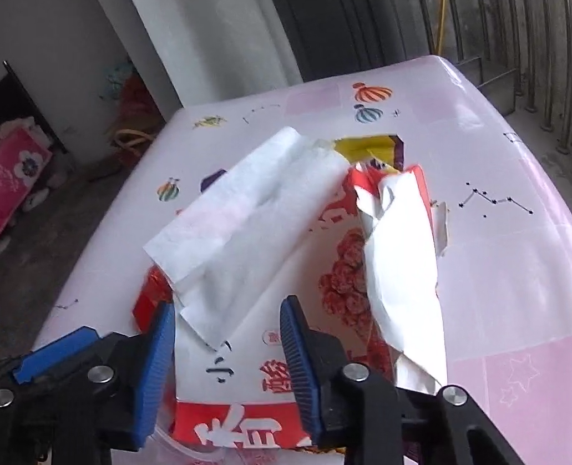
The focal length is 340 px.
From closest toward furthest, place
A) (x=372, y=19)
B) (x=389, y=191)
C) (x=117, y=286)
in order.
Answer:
(x=389, y=191), (x=117, y=286), (x=372, y=19)

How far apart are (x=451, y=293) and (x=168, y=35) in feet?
2.832

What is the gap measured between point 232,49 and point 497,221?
831mm

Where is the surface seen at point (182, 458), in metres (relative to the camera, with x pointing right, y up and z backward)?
(-0.066, -0.163, -0.196)

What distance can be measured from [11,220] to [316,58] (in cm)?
214.9

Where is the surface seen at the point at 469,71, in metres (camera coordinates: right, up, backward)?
(0.804, 0.652, -1.169)

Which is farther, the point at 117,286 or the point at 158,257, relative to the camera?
the point at 117,286

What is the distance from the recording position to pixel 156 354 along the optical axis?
0.086 metres

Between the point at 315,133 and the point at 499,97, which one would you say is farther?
the point at 499,97

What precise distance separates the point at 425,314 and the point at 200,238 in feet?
0.492

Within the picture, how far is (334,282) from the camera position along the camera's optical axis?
0.213 metres

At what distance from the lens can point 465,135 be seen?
14.22 inches

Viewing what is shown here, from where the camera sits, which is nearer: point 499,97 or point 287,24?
point 287,24

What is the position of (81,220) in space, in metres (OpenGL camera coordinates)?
(-1.079, 0.063, -1.577)

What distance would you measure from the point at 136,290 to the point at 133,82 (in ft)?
3.995

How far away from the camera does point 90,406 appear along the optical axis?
5.9cm

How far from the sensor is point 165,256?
0.221m

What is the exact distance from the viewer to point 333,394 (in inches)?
3.01

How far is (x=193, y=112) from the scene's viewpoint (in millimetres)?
658

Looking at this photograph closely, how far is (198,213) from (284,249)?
0.063m

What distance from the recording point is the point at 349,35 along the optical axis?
2.911ft

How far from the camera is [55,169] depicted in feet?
6.543

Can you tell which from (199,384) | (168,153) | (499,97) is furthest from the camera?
(499,97)
